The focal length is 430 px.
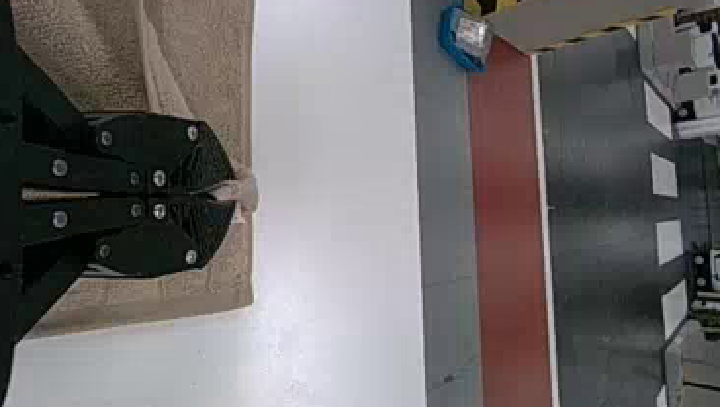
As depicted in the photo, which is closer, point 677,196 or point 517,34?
point 517,34

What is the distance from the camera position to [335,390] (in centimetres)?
36.3

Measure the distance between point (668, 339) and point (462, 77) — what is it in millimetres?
5285

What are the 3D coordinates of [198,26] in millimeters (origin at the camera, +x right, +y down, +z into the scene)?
(-112, -124, 296)

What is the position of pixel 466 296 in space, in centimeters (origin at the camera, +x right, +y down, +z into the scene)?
(50.7, 44.0, 200.6)

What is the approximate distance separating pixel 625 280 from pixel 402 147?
4537 millimetres

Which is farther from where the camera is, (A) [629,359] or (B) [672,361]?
(B) [672,361]

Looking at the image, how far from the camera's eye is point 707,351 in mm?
6651

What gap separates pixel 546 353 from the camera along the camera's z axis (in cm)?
266.1

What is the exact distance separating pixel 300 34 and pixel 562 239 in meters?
3.05

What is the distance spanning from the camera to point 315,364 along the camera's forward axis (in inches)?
13.84

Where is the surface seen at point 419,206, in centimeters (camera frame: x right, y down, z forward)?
(25.1, 1.2, 177.1)

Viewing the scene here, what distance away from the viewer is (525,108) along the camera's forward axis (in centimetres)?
265.7

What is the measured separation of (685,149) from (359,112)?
941.3 centimetres

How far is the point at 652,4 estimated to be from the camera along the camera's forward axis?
2000 mm

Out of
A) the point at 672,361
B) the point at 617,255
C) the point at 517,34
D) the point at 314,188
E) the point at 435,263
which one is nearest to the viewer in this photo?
the point at 314,188

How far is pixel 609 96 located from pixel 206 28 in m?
4.76

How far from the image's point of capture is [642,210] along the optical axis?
15.722ft

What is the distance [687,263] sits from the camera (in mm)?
6813

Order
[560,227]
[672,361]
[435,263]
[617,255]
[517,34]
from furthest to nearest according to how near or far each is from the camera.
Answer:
[672,361], [617,255], [560,227], [517,34], [435,263]

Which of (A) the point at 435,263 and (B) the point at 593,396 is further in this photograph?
(B) the point at 593,396

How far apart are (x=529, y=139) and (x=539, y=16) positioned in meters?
0.79

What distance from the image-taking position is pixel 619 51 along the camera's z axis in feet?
15.06
